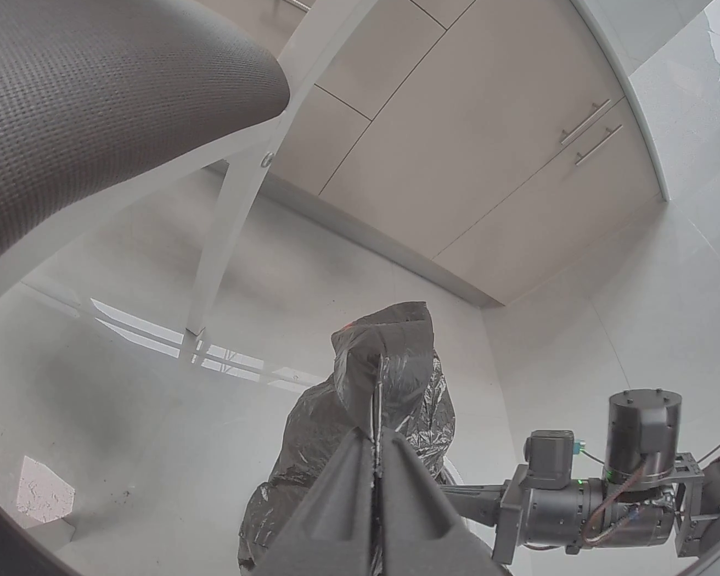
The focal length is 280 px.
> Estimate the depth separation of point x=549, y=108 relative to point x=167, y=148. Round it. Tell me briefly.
About 37 cm.
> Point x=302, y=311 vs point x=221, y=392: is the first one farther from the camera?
yes
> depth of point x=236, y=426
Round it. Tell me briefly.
Approximately 41 cm.
